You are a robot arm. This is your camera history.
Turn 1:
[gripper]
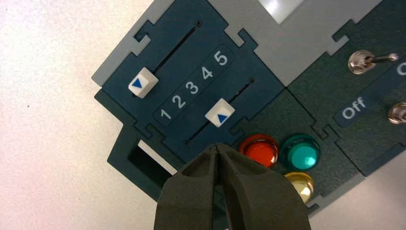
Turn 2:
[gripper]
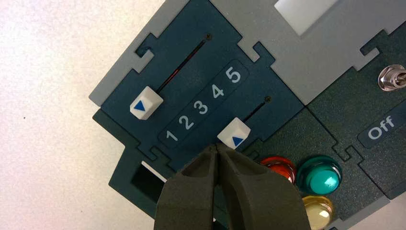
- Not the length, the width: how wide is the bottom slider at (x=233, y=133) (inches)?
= 0.7
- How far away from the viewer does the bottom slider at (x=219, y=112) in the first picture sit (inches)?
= 5.8
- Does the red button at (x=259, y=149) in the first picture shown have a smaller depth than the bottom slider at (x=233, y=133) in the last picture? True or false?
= False.
